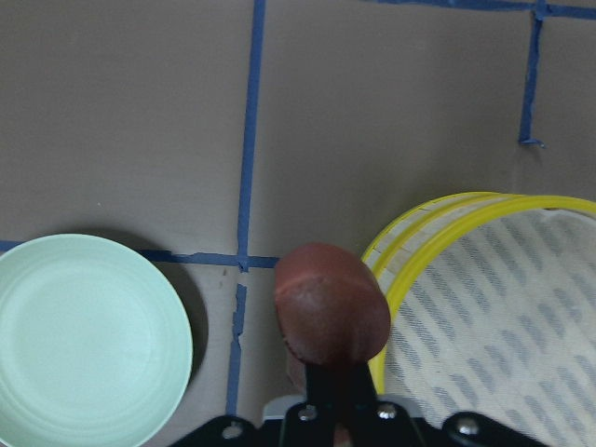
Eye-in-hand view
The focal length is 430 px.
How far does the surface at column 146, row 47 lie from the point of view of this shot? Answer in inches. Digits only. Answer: 14.9
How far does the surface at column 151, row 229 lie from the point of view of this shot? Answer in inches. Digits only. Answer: 15.2
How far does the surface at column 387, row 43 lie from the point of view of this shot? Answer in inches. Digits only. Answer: 15.0
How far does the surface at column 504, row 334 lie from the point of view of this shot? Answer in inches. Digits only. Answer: 12.2
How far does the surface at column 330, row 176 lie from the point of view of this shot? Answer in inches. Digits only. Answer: 15.3
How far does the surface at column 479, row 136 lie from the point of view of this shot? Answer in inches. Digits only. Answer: 15.3
